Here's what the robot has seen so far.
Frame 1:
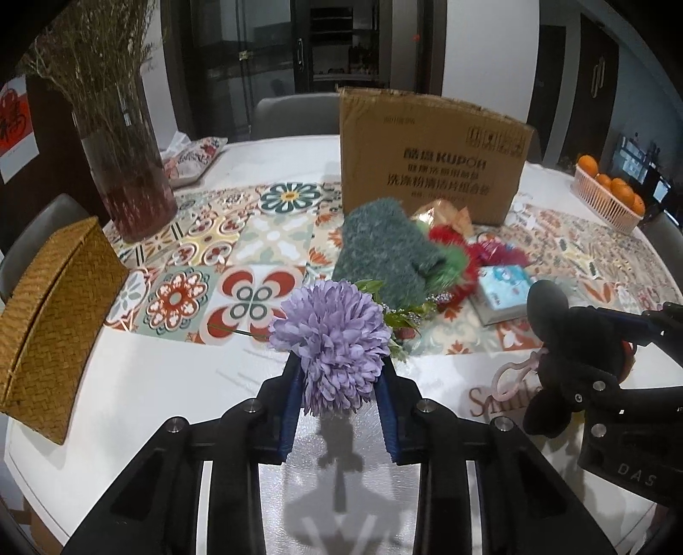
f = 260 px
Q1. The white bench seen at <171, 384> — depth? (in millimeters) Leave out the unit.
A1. 181

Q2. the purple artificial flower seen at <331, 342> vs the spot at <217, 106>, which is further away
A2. spot at <217, 106>

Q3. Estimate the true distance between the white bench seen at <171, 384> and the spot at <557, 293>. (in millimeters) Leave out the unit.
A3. 284

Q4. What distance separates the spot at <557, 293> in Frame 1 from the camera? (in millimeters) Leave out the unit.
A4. 107

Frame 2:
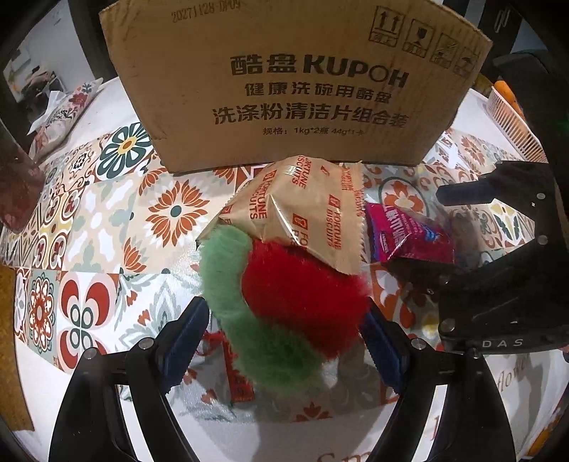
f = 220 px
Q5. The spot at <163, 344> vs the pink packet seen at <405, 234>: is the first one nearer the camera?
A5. Yes

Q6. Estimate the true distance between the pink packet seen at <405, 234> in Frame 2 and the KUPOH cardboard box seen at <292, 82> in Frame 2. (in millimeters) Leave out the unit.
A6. 111

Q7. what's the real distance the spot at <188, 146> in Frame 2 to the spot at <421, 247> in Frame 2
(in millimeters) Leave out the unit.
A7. 170

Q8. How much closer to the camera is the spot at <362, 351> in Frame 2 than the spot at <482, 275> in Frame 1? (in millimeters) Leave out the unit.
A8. 100

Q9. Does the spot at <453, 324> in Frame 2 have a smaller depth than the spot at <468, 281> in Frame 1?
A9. Yes

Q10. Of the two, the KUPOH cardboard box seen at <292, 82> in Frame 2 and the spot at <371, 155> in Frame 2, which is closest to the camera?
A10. KUPOH cardboard box seen at <292, 82> in Frame 2

